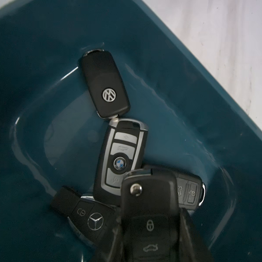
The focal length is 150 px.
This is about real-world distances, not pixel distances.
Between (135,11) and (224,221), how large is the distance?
0.197m

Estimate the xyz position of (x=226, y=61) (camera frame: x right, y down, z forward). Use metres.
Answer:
(0.119, -0.081, 0.169)

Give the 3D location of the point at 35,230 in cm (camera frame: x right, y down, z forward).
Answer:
(-6.2, 6.2, 10.6)

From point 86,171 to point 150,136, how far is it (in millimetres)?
69

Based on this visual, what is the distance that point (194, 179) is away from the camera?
0.134m

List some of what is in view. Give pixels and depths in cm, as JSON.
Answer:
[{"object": "Volkswagen key", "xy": [106, 88], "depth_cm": 13.7}, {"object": "BMW fob", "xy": [122, 156], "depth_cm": 13.0}]

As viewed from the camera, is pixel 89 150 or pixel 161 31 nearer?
pixel 161 31

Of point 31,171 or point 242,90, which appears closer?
point 31,171

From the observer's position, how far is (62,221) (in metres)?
0.127

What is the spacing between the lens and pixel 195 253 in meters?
0.058

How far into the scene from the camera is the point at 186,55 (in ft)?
0.337

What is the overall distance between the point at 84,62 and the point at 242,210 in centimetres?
20.3

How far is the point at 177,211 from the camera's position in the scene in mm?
77

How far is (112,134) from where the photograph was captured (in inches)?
5.28

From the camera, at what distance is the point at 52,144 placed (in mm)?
147

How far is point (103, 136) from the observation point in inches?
5.87

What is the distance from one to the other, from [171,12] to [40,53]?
14.9 centimetres

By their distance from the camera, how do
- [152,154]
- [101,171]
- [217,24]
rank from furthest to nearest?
[217,24] → [152,154] → [101,171]
